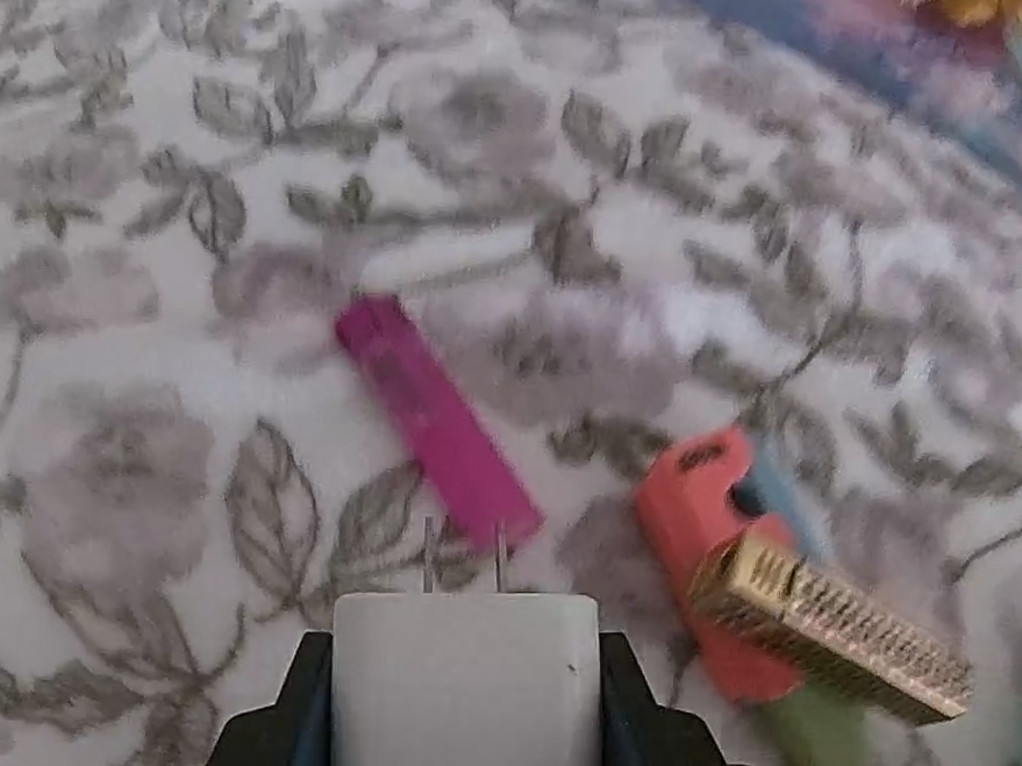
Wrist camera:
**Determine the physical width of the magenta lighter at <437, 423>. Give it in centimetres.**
1.9 centimetres

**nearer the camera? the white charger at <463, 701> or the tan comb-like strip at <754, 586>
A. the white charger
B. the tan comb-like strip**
A. the white charger

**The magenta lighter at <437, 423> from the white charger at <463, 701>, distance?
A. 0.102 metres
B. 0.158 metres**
A. 0.102 metres

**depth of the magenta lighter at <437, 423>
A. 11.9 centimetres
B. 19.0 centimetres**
B. 19.0 centimetres

